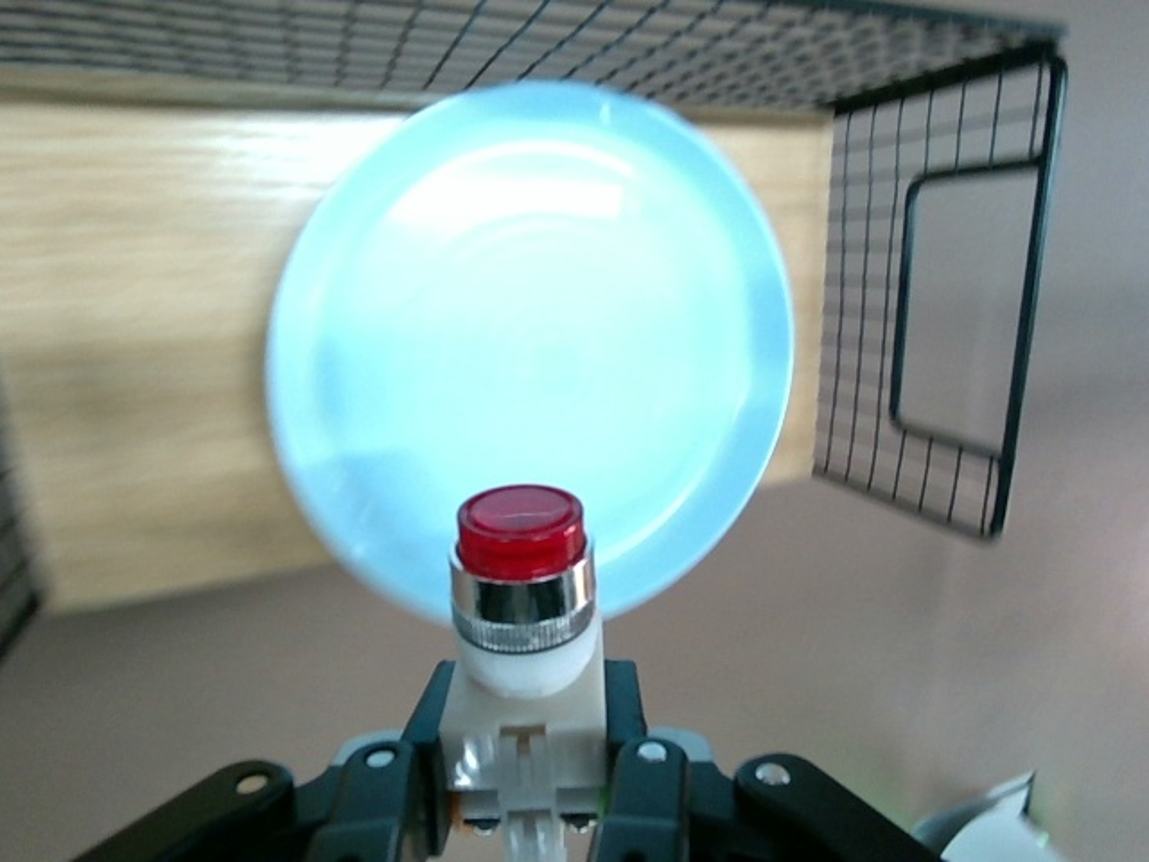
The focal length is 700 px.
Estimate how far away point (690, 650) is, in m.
0.52
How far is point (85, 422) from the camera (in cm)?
20.8
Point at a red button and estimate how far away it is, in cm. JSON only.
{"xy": [521, 530], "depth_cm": 11.8}
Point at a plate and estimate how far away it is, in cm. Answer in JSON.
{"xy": [535, 291], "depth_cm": 24.9}
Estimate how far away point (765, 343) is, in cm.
28.4
